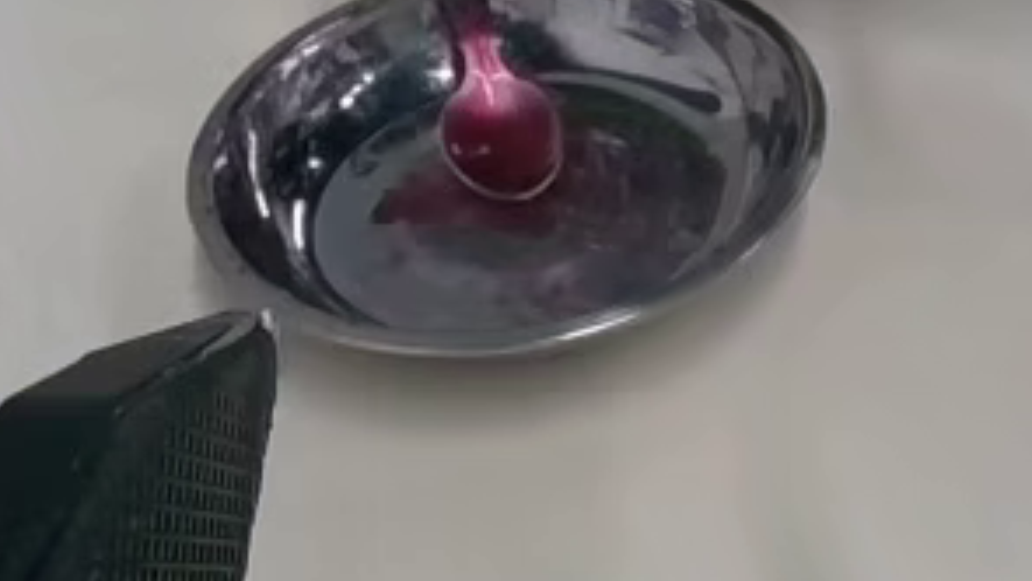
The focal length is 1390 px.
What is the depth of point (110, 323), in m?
0.302
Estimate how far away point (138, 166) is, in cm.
34.5
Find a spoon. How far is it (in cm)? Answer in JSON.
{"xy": [495, 120], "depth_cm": 32.3}
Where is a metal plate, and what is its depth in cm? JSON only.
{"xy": [327, 197], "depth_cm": 31.8}
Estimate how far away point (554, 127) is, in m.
0.325
